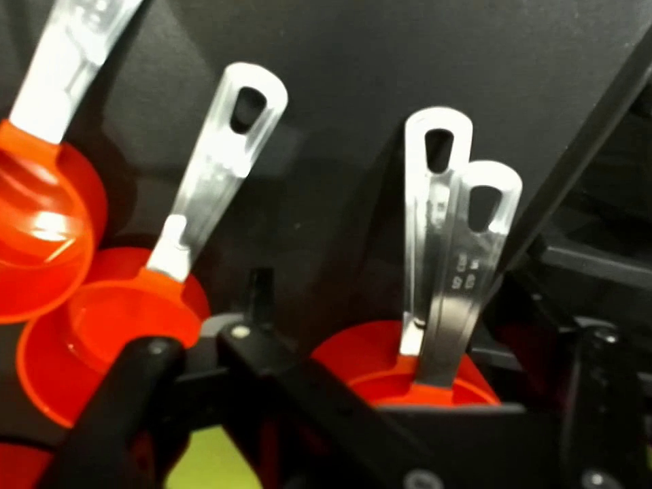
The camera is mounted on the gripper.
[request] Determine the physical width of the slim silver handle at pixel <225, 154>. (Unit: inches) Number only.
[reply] 0.7
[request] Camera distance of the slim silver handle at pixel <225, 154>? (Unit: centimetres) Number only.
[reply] 15.1
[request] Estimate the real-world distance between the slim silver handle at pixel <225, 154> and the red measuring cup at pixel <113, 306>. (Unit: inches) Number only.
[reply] 3.3
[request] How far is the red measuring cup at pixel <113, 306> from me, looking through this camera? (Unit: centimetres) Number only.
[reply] 19.3
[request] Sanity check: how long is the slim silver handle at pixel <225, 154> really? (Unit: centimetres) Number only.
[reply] 7.1
